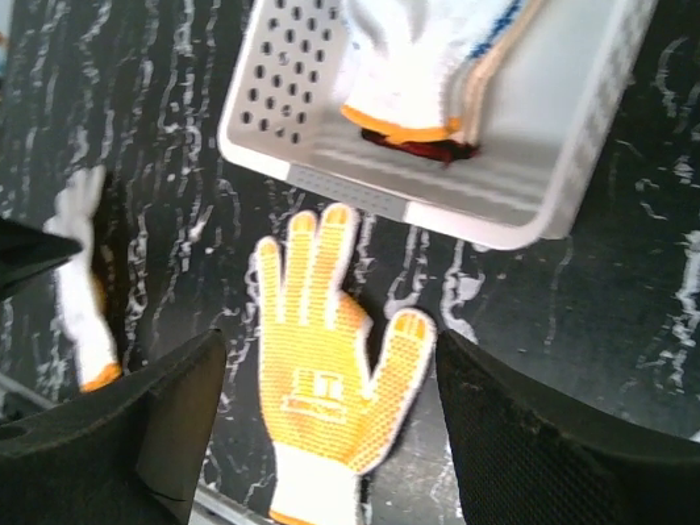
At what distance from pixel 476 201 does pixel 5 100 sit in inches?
27.39

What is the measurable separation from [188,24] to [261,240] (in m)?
0.235

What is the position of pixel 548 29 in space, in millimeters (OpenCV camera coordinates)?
(113, -133, 296)

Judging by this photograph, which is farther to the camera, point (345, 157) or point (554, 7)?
point (345, 157)

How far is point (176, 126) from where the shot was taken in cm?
48.2

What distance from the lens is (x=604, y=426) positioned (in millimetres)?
78

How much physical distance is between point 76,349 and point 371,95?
435mm

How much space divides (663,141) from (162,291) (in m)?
0.406

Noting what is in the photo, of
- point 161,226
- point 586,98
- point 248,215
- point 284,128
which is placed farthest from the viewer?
point 161,226

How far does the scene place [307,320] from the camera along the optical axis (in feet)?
1.189

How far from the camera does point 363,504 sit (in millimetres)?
343

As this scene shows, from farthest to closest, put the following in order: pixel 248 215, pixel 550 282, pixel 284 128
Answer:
1. pixel 248 215
2. pixel 284 128
3. pixel 550 282

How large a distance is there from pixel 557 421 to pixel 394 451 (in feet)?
0.893

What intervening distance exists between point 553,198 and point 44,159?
2.043ft

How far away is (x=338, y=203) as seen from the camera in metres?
0.367

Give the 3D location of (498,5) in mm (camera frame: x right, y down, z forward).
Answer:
(80, -138, 280)

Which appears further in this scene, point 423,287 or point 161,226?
point 161,226

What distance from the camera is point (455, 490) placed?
308 millimetres

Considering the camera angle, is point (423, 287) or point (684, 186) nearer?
point (684, 186)

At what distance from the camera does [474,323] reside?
0.311 metres

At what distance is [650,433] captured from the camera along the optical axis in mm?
76

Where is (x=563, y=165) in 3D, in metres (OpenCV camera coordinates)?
(0.087, -0.040, 0.211)

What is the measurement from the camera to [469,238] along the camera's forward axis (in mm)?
230
